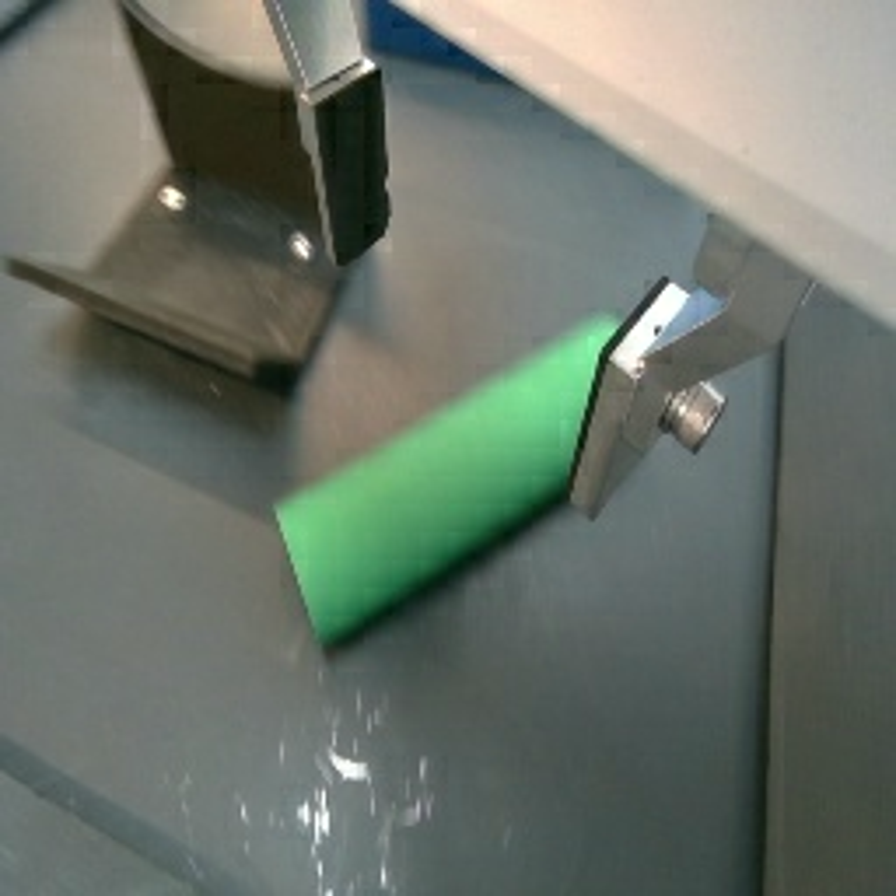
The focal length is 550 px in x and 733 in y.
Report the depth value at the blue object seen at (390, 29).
352mm

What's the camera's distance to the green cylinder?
189mm

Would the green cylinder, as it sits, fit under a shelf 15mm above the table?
no

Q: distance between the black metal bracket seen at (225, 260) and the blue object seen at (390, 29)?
173mm

